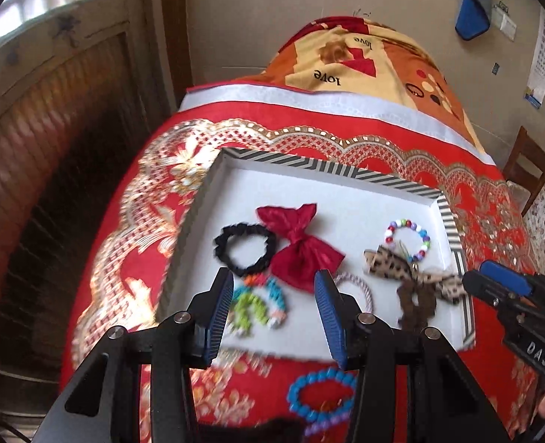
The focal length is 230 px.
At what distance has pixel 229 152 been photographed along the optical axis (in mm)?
286

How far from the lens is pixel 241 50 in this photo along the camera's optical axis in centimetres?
52.9

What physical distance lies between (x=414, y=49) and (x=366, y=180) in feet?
1.662

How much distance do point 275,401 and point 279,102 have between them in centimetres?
39.3

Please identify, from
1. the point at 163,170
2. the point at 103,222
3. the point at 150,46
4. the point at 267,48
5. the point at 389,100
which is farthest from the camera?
the point at 267,48

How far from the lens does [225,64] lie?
568 mm

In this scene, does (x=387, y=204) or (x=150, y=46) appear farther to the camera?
(x=150, y=46)

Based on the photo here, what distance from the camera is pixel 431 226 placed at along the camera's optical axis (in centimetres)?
27.7

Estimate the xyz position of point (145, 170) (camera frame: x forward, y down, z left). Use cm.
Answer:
(29.7, -7.5, 18.7)

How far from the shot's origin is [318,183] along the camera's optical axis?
301 mm

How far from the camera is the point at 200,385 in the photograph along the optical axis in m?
0.161

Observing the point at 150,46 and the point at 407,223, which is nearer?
the point at 407,223

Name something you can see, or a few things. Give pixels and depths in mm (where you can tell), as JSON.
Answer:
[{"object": "wooden panelled wall", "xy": [52, 125]}, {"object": "black scrunchie", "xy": [244, 248], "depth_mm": 242}, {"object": "wooden chair", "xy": [529, 167]}, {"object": "multicoloured bead bracelet", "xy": [407, 235]}, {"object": "blue bead bracelet", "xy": [320, 394]}, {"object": "red bow", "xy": [297, 248], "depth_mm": 223}]

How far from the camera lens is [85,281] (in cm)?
20.1

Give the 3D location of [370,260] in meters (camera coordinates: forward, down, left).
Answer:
(0.213, 0.039, -0.098)

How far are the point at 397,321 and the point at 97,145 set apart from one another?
55.2cm

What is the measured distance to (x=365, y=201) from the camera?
0.290 m

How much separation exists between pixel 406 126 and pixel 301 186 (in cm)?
23.7
